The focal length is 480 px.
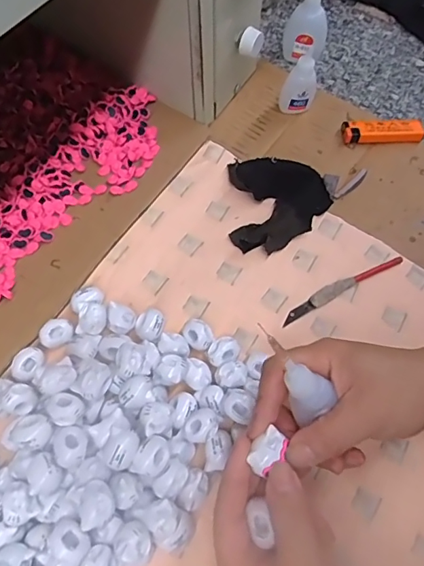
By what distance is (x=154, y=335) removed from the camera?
37.3cm

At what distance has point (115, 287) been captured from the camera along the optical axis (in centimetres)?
40.3

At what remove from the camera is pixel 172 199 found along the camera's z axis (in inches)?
17.13

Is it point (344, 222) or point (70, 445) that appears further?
point (344, 222)

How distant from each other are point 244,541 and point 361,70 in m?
0.467

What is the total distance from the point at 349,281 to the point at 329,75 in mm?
250

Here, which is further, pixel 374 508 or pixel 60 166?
pixel 60 166

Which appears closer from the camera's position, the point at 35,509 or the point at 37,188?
the point at 35,509

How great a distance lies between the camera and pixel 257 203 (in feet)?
1.431

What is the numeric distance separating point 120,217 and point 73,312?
0.089 metres

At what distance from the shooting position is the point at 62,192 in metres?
0.418

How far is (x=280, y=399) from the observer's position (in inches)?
11.36

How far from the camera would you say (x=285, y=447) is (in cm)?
27.9

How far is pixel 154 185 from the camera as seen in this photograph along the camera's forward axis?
431mm

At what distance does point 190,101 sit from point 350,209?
179mm

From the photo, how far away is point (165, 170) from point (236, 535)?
29.6 centimetres

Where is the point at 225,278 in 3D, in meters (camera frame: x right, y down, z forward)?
(0.012, -0.005, 0.407)

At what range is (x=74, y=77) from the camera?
0.450 meters

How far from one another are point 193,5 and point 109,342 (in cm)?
25.9

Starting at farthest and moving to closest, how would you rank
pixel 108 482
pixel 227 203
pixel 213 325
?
pixel 227 203
pixel 213 325
pixel 108 482

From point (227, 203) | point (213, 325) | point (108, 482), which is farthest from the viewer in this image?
point (227, 203)

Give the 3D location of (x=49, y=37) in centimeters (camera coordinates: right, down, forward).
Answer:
(-16.2, -24.7, 46.7)

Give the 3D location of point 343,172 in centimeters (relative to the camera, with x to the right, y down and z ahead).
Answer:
(12.6, -10.7, 45.3)
